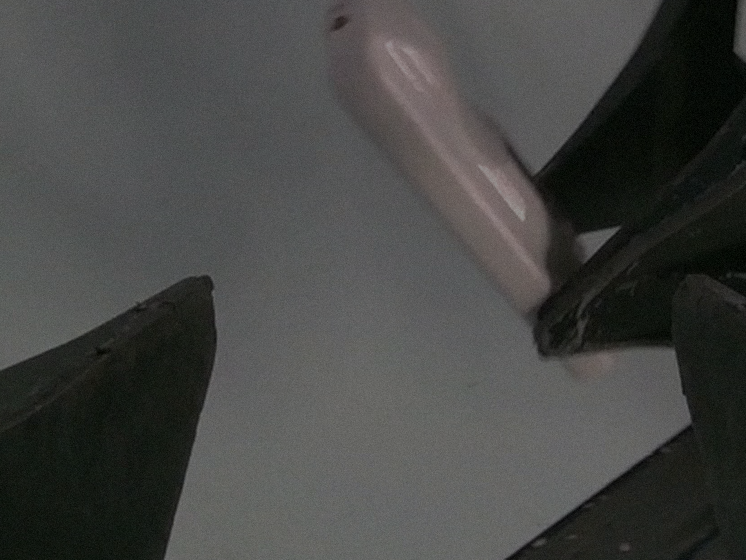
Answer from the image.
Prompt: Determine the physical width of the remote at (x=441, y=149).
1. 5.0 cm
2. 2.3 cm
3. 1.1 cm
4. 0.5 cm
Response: 2

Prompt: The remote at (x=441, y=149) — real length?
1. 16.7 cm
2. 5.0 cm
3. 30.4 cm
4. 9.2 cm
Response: 4

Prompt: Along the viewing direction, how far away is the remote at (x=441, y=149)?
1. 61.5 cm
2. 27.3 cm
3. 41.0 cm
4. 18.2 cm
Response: 4

